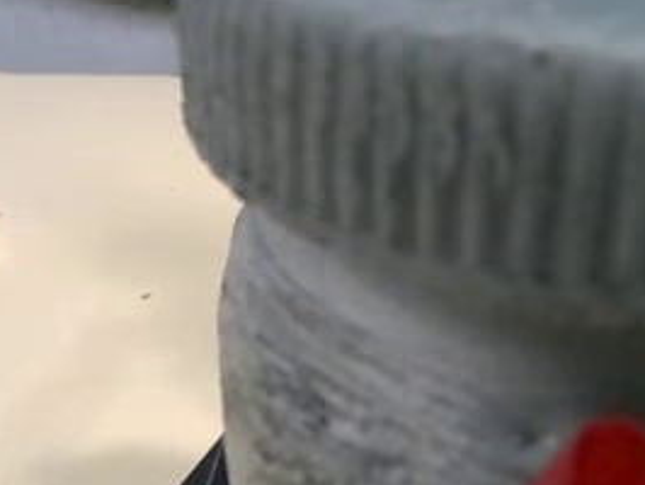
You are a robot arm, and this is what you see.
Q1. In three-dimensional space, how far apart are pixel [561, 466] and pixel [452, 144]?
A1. 2.1 cm.

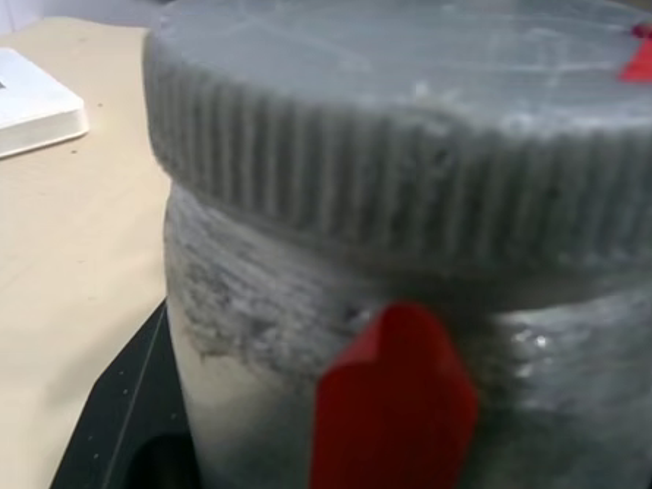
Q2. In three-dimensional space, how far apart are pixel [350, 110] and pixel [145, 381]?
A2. 3.9 cm.

